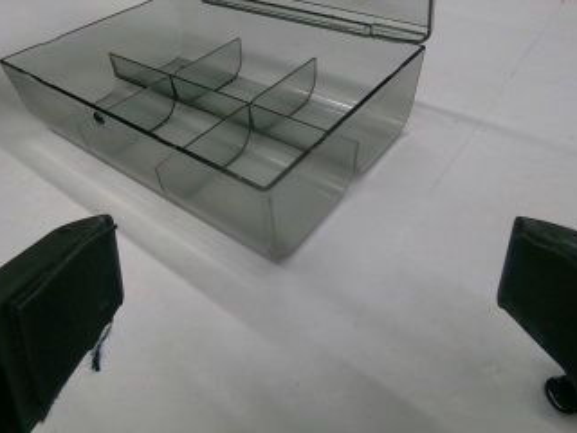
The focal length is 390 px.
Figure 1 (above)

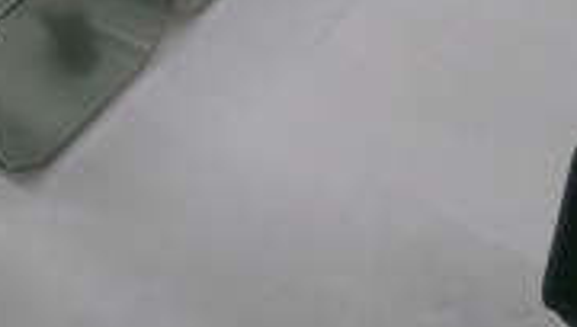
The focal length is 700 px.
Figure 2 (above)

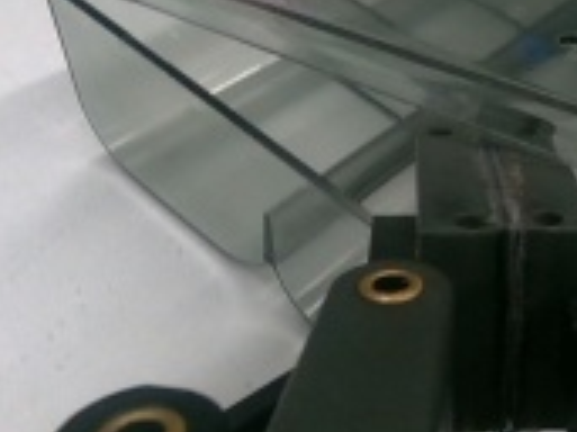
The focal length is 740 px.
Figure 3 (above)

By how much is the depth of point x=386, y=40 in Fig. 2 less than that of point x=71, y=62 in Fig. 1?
0.045 meters
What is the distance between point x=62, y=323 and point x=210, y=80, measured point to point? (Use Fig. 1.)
around 0.207 meters
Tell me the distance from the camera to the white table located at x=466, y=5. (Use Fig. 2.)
around 0.194 meters
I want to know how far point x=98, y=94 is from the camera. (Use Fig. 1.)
around 0.249 meters
